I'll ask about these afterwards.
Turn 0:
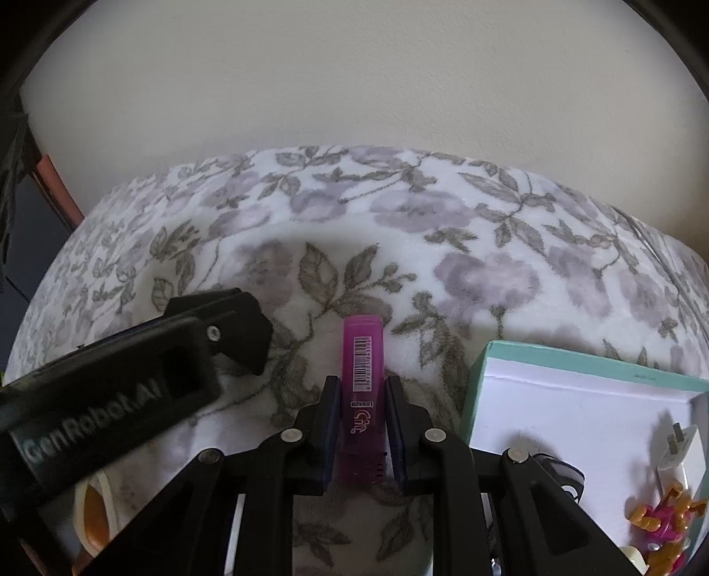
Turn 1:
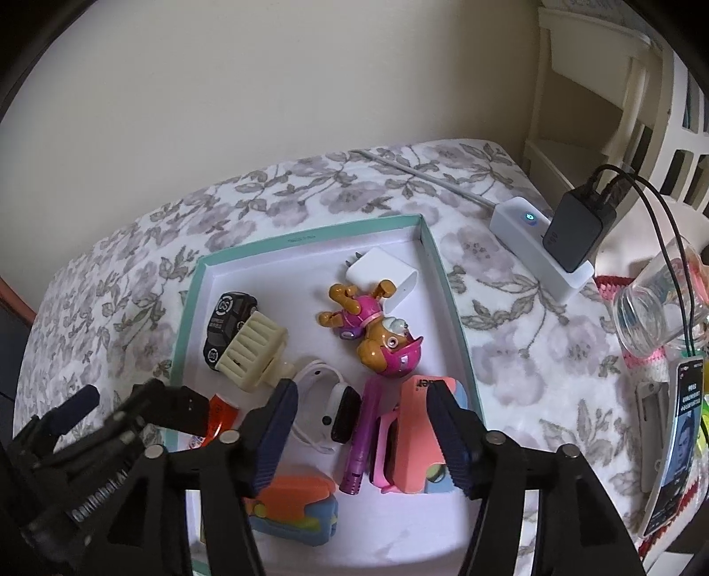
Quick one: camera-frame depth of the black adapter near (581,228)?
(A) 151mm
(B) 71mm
(A)
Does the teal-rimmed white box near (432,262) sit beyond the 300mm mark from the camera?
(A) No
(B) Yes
(A)
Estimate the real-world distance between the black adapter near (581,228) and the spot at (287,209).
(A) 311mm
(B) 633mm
(A)
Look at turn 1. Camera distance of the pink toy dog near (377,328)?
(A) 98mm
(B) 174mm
(B)
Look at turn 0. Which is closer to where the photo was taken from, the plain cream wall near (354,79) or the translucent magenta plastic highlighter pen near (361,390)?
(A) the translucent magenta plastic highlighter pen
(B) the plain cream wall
(A)
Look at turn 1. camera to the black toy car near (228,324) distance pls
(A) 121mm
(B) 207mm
(B)
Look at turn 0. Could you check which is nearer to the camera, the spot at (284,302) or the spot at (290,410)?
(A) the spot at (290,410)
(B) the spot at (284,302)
(A)
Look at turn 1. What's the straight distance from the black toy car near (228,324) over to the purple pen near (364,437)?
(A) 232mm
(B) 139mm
(B)
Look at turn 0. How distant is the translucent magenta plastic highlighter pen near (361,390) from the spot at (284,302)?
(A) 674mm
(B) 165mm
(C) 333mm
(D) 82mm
(D)
